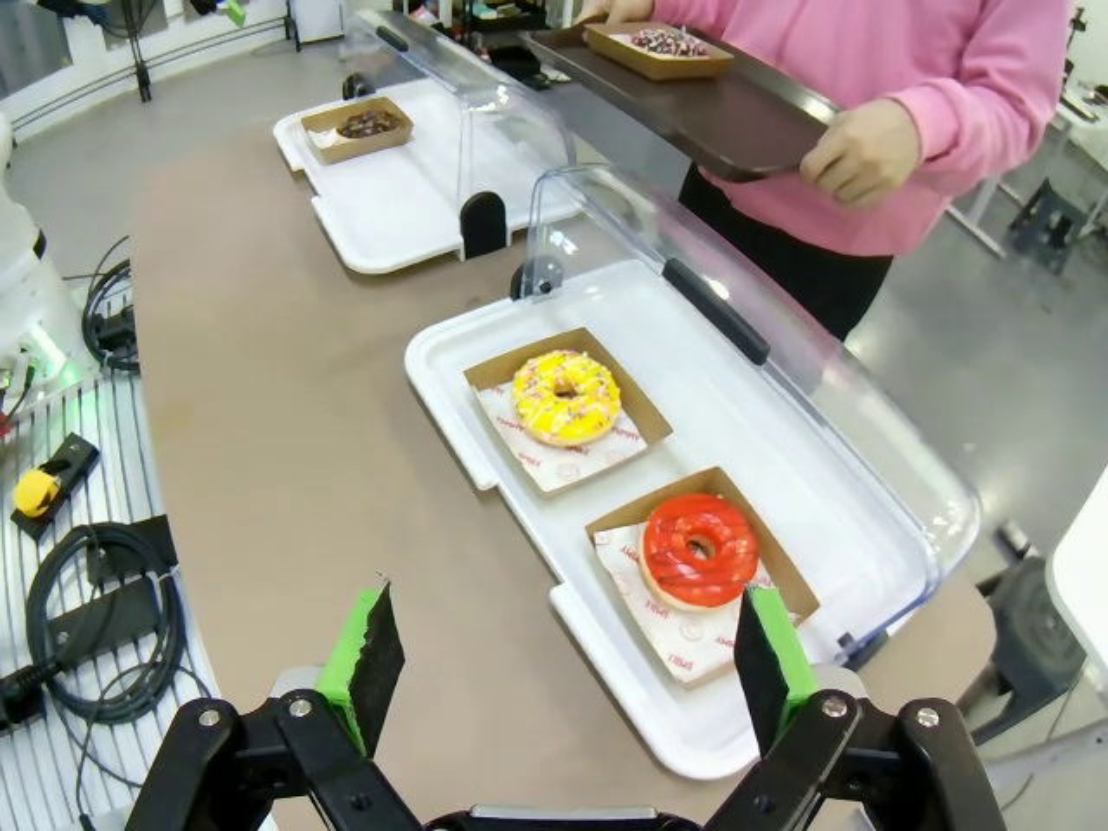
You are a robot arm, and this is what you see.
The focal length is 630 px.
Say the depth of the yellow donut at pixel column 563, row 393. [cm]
The depth is 54.8 centimeters.
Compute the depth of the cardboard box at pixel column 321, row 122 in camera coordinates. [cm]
Somewhere near 84.3 centimeters.
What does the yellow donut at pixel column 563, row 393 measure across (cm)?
Just about 8.8 centimeters.
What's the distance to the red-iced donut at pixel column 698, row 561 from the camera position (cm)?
The red-iced donut at pixel column 698, row 561 sits about 43.9 centimeters away.
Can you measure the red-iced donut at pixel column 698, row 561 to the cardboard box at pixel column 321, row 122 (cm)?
Around 84.0 centimeters, point to point.
